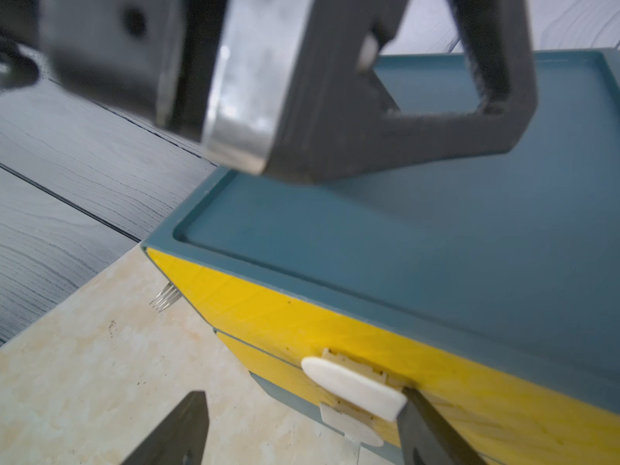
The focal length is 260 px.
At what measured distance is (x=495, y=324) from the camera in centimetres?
7.2

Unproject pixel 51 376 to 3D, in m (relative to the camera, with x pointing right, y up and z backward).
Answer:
(-0.323, -0.167, -0.308)

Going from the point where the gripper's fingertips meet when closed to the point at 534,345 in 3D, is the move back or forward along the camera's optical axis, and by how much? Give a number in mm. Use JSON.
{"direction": "back", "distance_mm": 25}

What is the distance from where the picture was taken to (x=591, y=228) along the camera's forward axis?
0.283 ft

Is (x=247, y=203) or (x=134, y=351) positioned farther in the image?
(x=134, y=351)

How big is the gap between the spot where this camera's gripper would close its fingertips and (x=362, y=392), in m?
0.02

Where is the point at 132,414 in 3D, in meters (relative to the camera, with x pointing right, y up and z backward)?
(-0.194, -0.184, -0.269)

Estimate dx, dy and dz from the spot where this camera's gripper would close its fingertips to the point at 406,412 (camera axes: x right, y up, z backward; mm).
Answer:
(33, 1, 9)

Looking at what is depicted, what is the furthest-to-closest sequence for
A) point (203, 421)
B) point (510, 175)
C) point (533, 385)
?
point (510, 175) → point (203, 421) → point (533, 385)

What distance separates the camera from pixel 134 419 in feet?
0.87

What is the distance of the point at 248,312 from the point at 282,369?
59 millimetres

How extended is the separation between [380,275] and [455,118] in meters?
0.05

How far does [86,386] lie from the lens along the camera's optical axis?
29.4cm

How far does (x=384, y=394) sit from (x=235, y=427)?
23.1 centimetres

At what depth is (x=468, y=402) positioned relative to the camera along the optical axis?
7.9cm

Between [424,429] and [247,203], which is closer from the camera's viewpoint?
[424,429]

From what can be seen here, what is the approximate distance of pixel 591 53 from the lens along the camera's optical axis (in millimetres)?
152

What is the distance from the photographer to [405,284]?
83 millimetres

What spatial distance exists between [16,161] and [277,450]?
1.545ft

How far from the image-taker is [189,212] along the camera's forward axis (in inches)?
4.31

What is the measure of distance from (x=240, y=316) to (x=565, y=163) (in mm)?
144

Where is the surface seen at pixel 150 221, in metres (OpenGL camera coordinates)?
(-0.318, 0.019, -0.514)

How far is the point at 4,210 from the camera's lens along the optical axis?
34.6cm

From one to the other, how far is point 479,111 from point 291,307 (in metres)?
0.08

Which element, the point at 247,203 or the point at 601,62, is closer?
the point at 247,203

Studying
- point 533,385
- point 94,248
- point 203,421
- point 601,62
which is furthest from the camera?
point 94,248

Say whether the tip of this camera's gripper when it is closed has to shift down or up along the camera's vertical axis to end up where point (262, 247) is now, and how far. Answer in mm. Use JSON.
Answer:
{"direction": "up", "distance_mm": 50}
